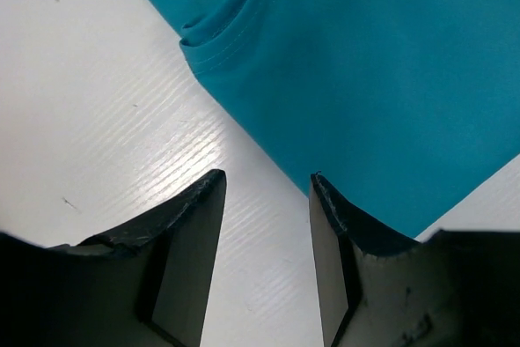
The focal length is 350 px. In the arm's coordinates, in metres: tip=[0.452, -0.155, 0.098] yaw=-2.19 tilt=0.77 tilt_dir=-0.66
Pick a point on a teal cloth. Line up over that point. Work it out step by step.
Teal cloth: at (385, 58)
Spot straight below the gripper: (265, 155)
Offset right in the picture ≈ 0.072 m
Offset up in the picture ≈ 0.060 m
Picture right, in the arm's axes = (cos(yaw), sin(yaw)) = (cos(-2.19), sin(-2.19)) = (-0.580, -0.814)
Picture up, in the arm's axes = (-sin(yaw), cos(yaw)) = (0.814, -0.580)
Move = offset right · picture right + offset up · picture up = 0.072 · (-0.580, -0.814) + 0.060 · (0.814, -0.580) = (0.007, -0.093) m
Target = tip + move = (0.452, -0.155) + (0.007, -0.093) = (0.459, -0.248) m
Distance to move = √(0.007² + (-0.093)²) = 0.093 m
Already lined up (within 0.02 m)? 0.093 ≥ 0.02, so no
